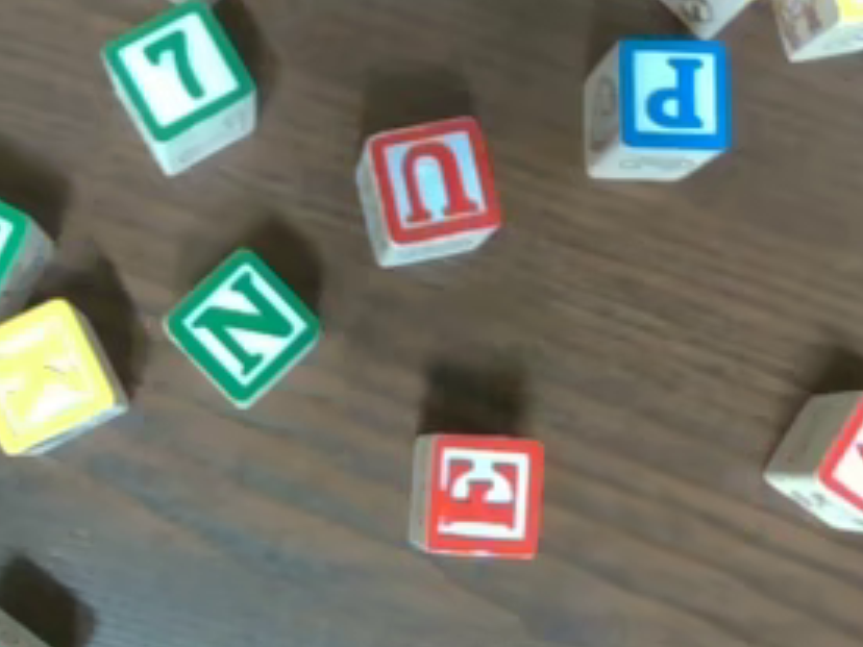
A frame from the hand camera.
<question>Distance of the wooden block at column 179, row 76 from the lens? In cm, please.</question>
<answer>About 25.8 cm.</answer>
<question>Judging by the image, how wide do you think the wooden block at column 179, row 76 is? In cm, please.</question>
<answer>3.1 cm or so.</answer>
